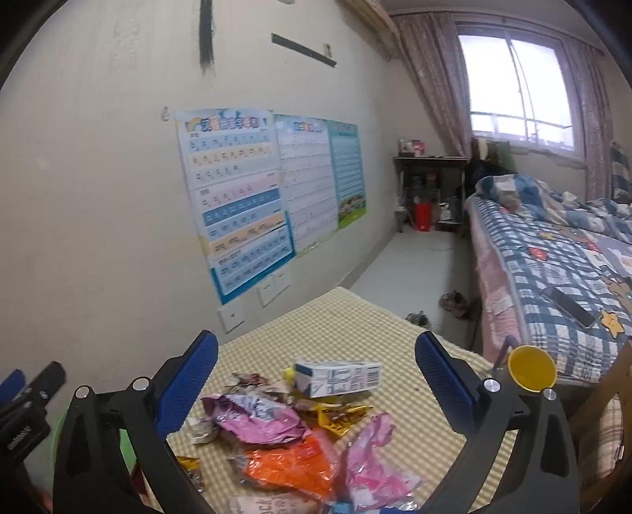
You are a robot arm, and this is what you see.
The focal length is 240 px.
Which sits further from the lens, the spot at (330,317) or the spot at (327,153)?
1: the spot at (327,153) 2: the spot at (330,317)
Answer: 1
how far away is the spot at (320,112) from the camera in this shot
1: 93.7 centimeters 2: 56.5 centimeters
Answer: 1
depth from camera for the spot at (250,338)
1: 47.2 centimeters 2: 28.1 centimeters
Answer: 1
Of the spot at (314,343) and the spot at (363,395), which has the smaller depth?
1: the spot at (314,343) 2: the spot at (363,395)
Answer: 2
